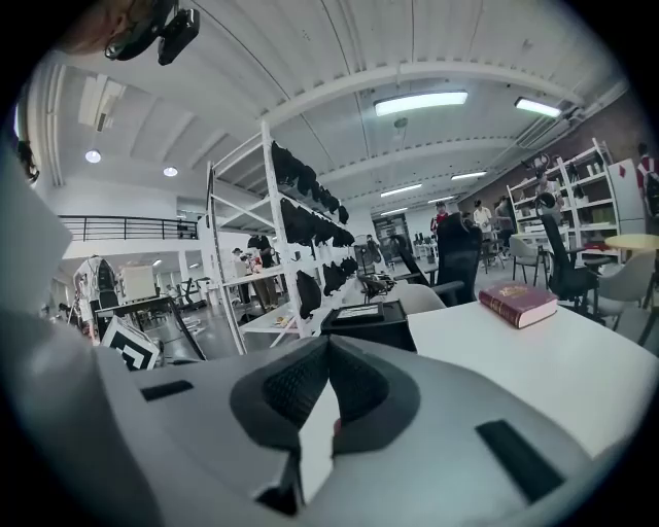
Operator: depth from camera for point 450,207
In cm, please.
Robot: Somewhere near 429 cm.
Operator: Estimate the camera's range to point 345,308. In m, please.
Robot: I'd estimate 0.52 m.
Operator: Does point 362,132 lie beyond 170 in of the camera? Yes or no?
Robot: No.
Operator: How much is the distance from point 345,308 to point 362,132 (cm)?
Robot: I get 272 cm.
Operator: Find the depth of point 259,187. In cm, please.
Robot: It's about 136 cm away.
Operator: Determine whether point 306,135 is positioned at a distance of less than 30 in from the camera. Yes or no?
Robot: No.
